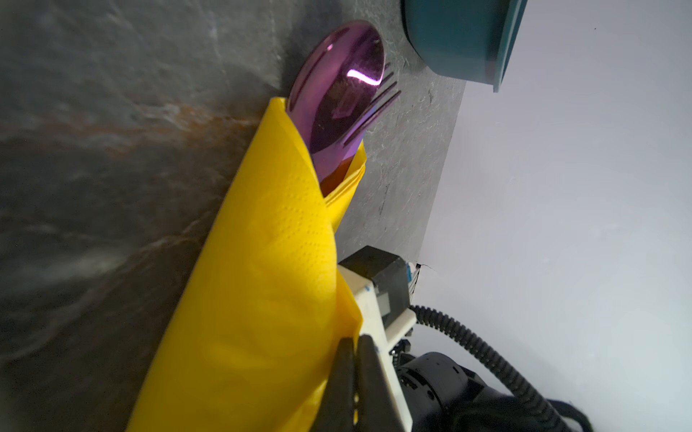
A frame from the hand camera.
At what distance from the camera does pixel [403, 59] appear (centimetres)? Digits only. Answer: 18.2
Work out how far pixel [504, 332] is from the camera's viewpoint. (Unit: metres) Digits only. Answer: 0.605
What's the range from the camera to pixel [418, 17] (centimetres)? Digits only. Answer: 14.9
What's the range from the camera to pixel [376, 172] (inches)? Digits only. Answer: 7.7
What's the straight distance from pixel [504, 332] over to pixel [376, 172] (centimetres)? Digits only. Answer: 62.7
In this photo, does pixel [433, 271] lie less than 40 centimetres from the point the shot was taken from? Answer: no
